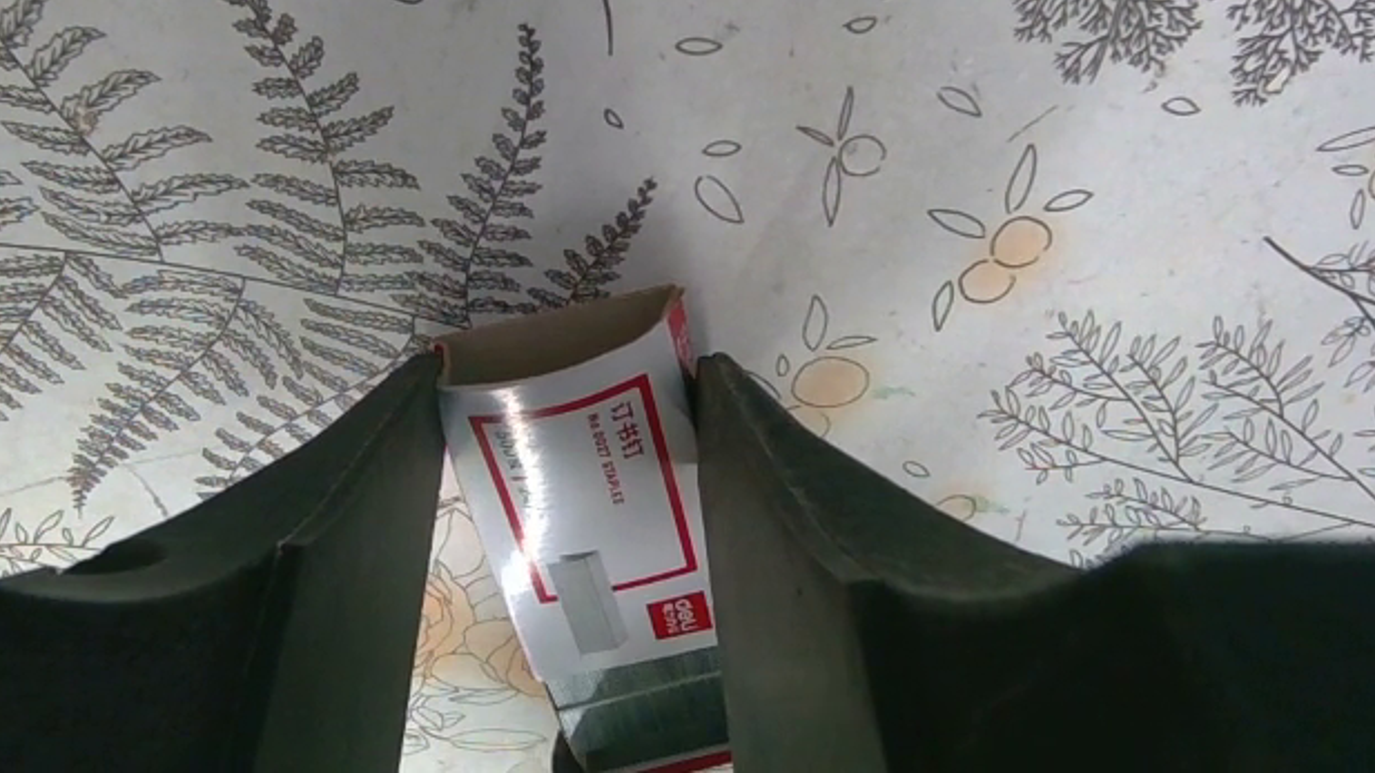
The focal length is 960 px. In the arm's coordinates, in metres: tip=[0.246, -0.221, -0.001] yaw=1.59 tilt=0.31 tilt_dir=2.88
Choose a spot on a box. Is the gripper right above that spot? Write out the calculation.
Box: at (564, 382)
Where the gripper would land: (572, 369)
Gap right in the picture ~ -0.002 m
Gap up in the picture ~ 0.009 m
Picture right, in the arm's axes = (cos(yaw), sin(yaw)) = (cos(1.59), sin(1.59)) = (-0.019, 1.000)
Picture up, in the arm's axes = (-sin(yaw), cos(yaw)) = (-1.000, -0.019)
Move = gap right * picture right + gap up * picture up = -0.002 * (-0.019, 1.000) + 0.009 * (-1.000, -0.019) = (-0.009, -0.002) m
New position = tip + move = (0.246, -0.221) + (-0.009, -0.002) = (0.237, -0.223) m
Distance to move = sqrt((-0.009)**2 + (-0.002)**2) = 0.009 m
Lined up (within 0.02 m)? 0.009 < 0.02, so yes
